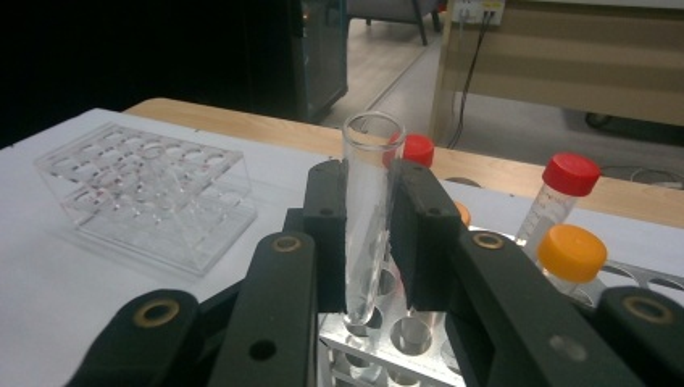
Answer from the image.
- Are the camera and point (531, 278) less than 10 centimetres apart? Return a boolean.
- True
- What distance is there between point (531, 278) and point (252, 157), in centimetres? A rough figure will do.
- 39 centimetres or so.
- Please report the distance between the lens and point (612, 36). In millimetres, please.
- 1151 millimetres or so.
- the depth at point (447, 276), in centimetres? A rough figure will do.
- That's 8 centimetres.
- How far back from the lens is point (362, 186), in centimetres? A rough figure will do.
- 8 centimetres, roughly.
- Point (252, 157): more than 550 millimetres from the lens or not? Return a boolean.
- False
